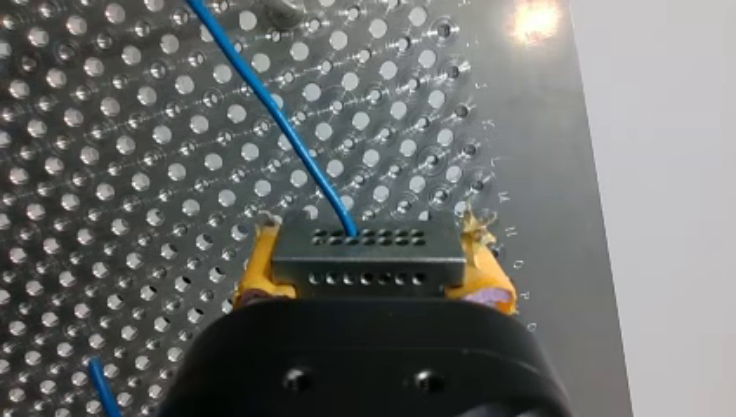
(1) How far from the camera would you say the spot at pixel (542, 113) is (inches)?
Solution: 10.4 inches
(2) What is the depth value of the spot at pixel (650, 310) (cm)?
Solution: 30.9 centimeters
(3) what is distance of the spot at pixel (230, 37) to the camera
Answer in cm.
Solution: 25.4 centimeters
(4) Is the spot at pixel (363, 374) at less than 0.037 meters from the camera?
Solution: no
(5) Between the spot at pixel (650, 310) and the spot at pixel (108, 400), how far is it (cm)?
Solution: 32.5 centimeters
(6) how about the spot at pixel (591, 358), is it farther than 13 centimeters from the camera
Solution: yes
